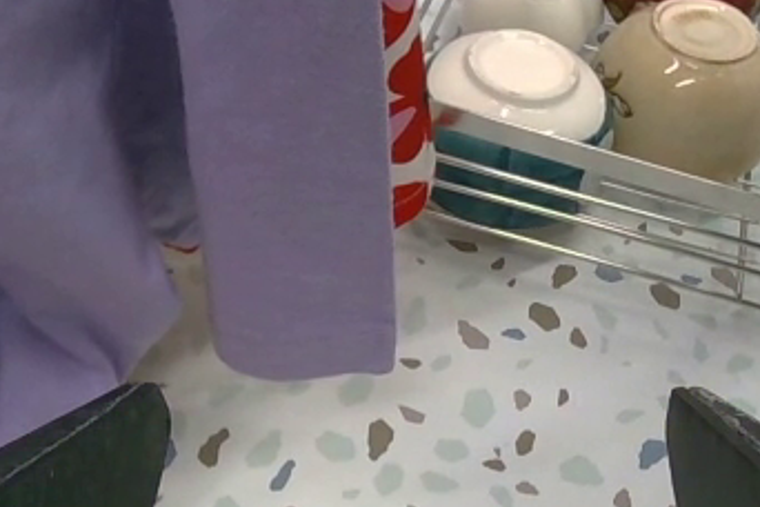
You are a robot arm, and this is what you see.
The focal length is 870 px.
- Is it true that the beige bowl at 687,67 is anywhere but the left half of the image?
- Yes.
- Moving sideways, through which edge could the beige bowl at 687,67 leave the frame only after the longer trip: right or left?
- Left.
